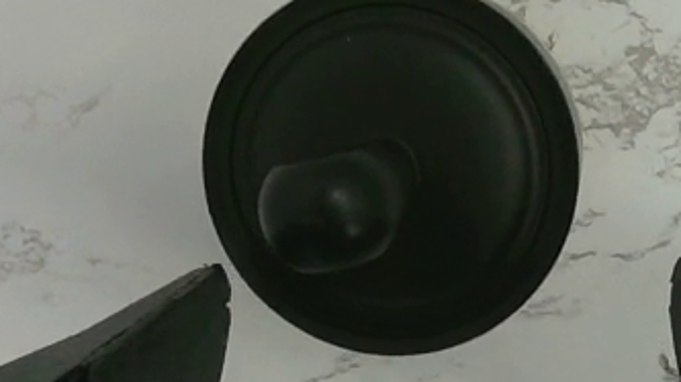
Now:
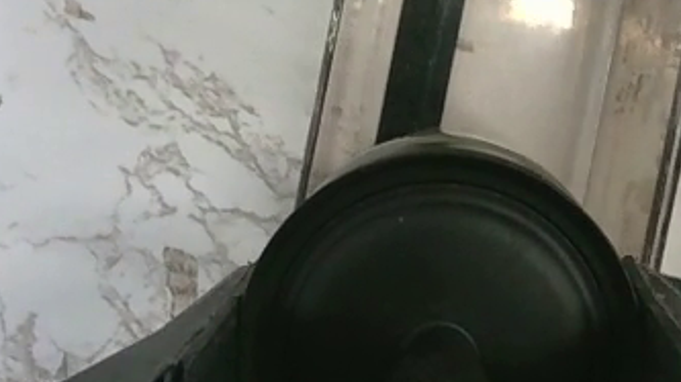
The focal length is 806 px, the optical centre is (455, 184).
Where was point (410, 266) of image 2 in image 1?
moved
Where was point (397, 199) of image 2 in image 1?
moved
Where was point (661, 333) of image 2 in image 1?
on the gripper
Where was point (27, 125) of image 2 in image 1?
out of view
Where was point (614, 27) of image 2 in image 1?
out of view
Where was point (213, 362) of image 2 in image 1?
on the gripper
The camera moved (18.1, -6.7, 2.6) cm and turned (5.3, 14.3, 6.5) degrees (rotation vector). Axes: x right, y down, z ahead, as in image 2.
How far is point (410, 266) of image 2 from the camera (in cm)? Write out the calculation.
In image 1: it moved, so can't triangulate
Depth ~ 11.7 cm
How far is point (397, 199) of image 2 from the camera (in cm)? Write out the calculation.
In image 1: it moved, so can't triangulate
Depth ~ 11.8 cm
